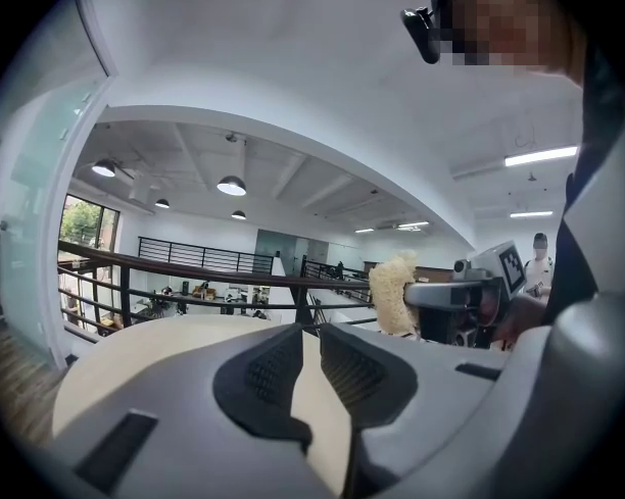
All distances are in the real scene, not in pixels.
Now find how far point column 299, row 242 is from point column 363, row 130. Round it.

The distance is about 618 centimeters.

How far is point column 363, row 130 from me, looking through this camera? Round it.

The depth is 139 centimeters.

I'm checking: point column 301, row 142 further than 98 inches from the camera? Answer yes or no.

No.

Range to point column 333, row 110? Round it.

Its depth is about 122 centimeters.

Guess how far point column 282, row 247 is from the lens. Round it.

About 708 centimeters from the camera.

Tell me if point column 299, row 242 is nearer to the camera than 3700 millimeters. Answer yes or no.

No.

